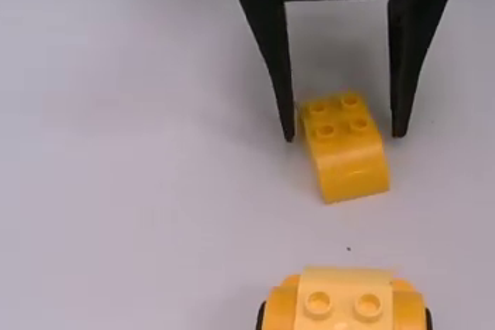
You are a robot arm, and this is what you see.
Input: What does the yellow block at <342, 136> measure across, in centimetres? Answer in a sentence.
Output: The breadth of the yellow block at <342, 136> is about 3cm.
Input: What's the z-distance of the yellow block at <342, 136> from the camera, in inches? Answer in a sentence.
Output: The range from the camera to the yellow block at <342, 136> is 10in.
